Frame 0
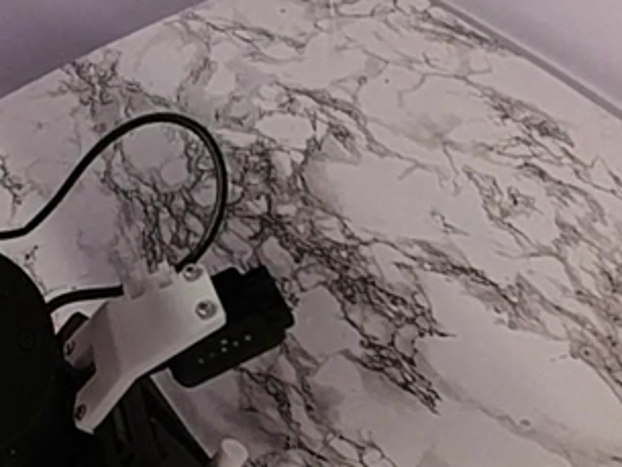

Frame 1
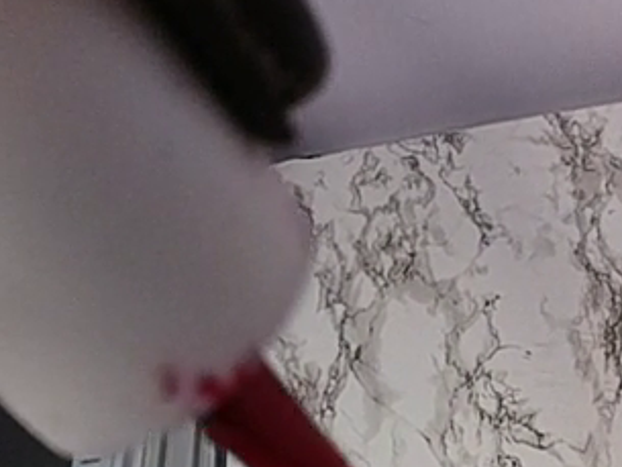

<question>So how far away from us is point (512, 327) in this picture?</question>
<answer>The camera is separated from point (512, 327) by 53.3 cm.</answer>
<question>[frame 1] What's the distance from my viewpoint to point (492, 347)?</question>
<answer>The depth of point (492, 347) is 52.4 cm.</answer>
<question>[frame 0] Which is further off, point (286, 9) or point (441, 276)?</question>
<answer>In terms of distance to the camera, between point (286, 9) and point (441, 276) the larger belongs to point (286, 9).</answer>
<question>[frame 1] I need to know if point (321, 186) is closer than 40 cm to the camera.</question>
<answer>no</answer>
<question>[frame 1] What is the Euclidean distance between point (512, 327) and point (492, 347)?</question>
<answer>The distance separating point (512, 327) and point (492, 347) is roughly 2.6 cm.</answer>
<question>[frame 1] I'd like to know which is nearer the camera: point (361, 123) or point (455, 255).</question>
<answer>Of point (455, 255) and point (361, 123), the one nearer the lens is point (455, 255).</answer>
